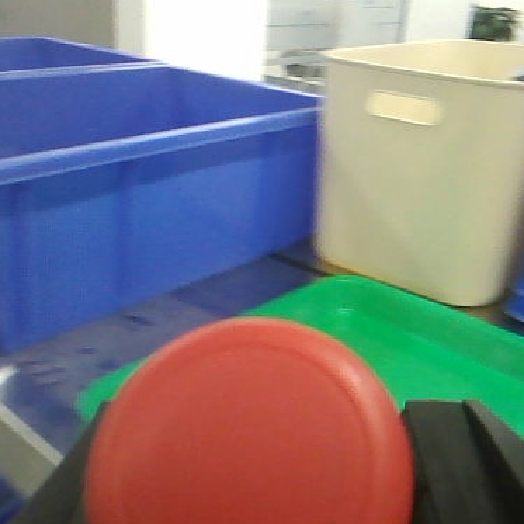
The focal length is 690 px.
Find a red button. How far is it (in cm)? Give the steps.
Position in the image: (249, 489)
Edges: (87, 472), (412, 472)
Apparent size = 412 - 87 = 325 px
Real size ~ 3.9 cm
Distance from the camera = focal length * real size / apparent size = 690 * 3.9 / 325 = 8.3 cm
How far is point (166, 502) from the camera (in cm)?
7.9
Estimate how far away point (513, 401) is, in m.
0.56
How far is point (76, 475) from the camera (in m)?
0.10
